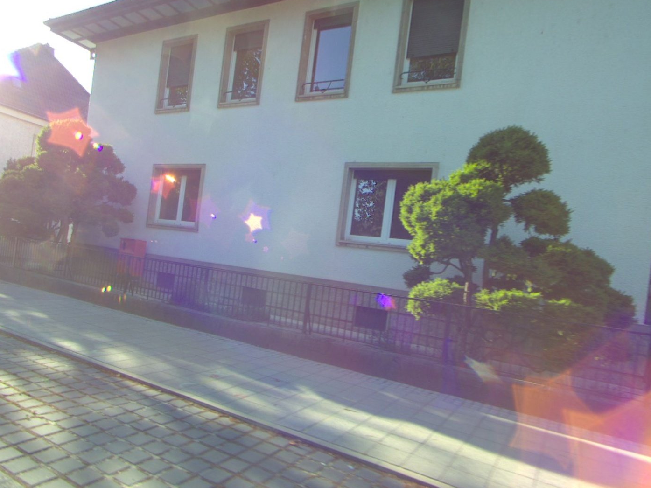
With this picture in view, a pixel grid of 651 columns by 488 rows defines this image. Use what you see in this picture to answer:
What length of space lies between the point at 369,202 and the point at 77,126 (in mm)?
8627

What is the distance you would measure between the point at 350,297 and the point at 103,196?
6.81 meters

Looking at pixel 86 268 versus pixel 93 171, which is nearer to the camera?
pixel 93 171

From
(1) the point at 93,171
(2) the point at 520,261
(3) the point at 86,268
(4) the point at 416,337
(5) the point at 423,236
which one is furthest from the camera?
(3) the point at 86,268

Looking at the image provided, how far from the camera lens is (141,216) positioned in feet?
43.1

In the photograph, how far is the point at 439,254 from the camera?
6.20m

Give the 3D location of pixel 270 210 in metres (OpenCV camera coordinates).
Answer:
(-1.33, -0.76, 10.99)

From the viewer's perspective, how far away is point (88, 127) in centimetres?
1173

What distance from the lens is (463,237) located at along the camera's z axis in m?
6.00

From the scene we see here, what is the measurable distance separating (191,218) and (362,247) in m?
7.36

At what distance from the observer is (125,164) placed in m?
13.7

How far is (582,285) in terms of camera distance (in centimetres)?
611

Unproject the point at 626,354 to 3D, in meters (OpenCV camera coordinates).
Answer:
(3.44, 1.22, 5.43)

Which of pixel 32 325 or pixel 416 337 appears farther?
pixel 416 337

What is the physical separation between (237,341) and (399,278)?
3643mm

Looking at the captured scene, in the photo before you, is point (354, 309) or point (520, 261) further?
point (354, 309)

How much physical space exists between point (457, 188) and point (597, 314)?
2332mm

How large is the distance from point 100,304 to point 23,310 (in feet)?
5.25

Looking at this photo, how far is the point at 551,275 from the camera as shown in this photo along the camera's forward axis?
575cm

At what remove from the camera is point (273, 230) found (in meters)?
10.9

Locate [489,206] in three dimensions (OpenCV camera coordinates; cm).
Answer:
(209, -45, 605)

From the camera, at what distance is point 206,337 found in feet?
24.3

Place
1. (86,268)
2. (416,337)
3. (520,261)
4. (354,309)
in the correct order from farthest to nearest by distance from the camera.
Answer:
(86,268)
(354,309)
(416,337)
(520,261)
